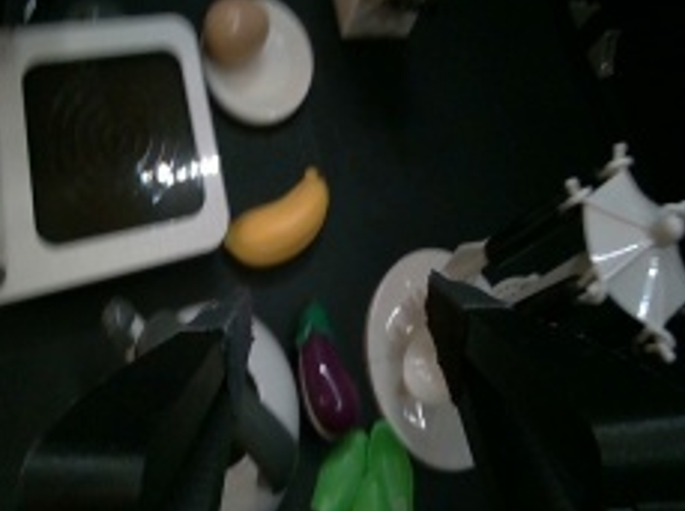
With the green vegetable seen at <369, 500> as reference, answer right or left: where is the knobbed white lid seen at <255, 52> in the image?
Left.
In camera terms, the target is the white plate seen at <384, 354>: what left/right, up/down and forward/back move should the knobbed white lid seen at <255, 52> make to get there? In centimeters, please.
Right 11.4 cm, then down 20.4 cm, then back 2.7 cm.
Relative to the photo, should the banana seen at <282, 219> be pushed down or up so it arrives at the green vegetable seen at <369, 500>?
Down.
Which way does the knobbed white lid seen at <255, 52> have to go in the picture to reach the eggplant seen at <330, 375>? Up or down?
Down.
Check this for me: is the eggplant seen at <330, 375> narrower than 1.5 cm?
No.
